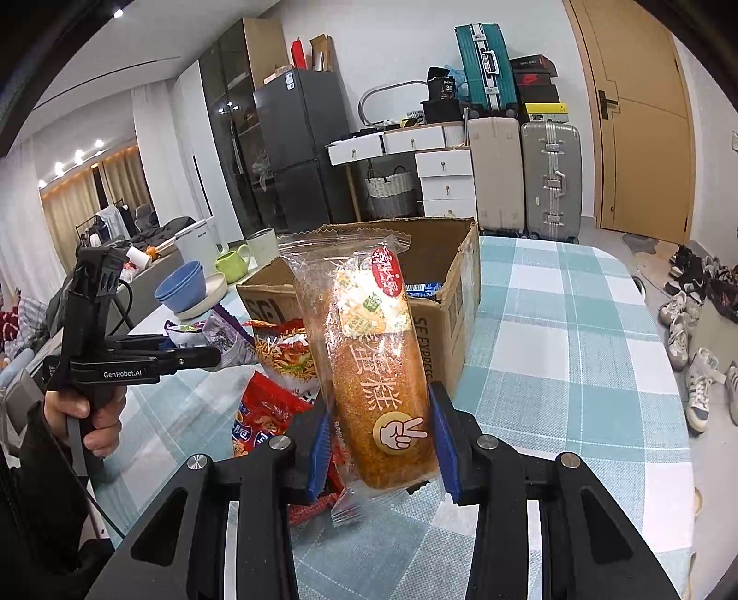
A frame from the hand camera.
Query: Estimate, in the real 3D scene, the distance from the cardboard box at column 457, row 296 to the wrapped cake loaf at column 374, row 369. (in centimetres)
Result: Around 11.3cm, point to point.
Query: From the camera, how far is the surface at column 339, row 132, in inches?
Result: The camera is 81.1in from the surface at column 339, row 132.
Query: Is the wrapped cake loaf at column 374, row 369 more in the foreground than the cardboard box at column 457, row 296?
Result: yes
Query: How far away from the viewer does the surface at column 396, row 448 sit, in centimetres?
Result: That's 10.0cm.
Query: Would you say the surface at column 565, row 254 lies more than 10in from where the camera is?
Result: yes
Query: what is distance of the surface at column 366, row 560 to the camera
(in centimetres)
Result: Roughly 13.7cm.
